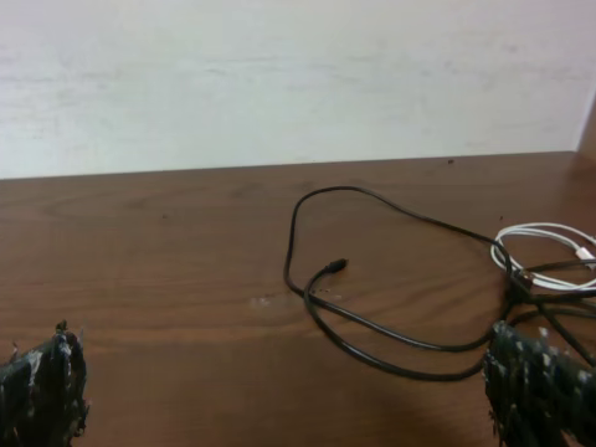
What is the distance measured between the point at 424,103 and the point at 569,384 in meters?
0.59

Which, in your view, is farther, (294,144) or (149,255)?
(294,144)

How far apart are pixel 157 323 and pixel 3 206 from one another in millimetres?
327

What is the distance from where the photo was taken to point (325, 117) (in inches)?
23.30

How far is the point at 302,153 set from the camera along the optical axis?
2.017 ft

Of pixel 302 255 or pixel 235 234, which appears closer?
pixel 302 255

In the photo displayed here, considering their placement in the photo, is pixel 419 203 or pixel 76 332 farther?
pixel 419 203

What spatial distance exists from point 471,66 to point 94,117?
1.761ft

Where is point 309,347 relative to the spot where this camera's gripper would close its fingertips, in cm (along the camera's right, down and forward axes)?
(1.4, 6.1, 21.8)

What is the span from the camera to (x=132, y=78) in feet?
1.73

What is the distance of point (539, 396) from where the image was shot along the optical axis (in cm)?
7.4

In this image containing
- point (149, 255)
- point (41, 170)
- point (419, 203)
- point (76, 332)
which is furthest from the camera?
point (41, 170)

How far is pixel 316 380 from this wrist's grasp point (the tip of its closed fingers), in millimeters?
207

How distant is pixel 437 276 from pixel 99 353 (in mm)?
303

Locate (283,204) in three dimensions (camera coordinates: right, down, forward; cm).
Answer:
(-1.9, -2.4, 51.1)

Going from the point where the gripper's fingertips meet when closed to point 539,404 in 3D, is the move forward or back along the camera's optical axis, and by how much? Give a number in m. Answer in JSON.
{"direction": "back", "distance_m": 0.021}

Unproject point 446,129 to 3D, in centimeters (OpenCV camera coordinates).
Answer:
(22.7, -14.4, 62.7)

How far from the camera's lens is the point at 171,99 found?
0.55m

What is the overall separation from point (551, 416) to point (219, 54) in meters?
0.55

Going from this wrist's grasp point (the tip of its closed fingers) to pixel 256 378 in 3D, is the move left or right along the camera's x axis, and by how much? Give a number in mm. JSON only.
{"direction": "left", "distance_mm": 25}

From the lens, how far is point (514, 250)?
16.80 inches

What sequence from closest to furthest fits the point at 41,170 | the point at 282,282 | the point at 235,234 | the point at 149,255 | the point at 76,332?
1. the point at 76,332
2. the point at 282,282
3. the point at 149,255
4. the point at 235,234
5. the point at 41,170

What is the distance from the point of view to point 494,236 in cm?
45.0

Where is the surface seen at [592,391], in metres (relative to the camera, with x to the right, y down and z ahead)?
(0.048, 0.027, 0.068)

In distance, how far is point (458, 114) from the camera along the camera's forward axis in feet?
2.03

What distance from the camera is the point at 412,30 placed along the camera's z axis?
550mm

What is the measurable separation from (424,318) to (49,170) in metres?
0.55
